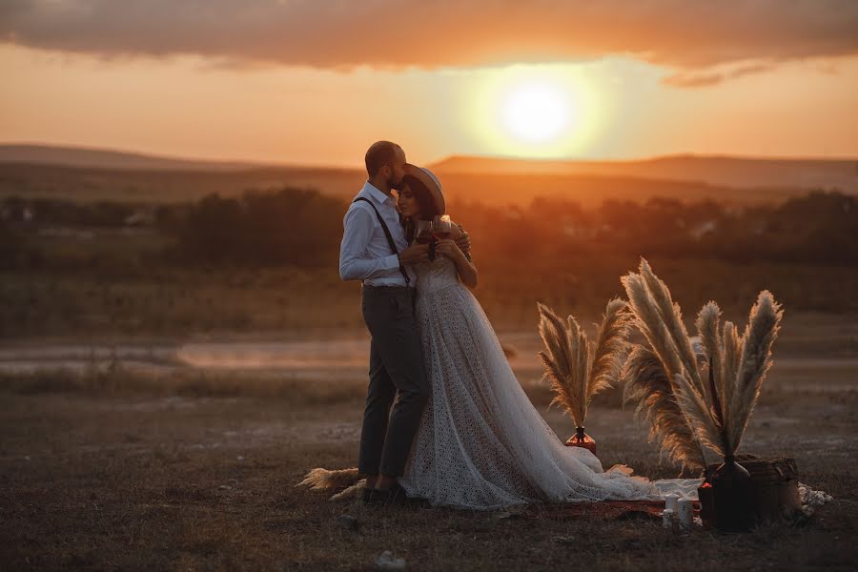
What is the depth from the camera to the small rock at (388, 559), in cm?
547.3
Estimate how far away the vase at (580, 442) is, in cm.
774.6
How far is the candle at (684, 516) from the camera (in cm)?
615.6
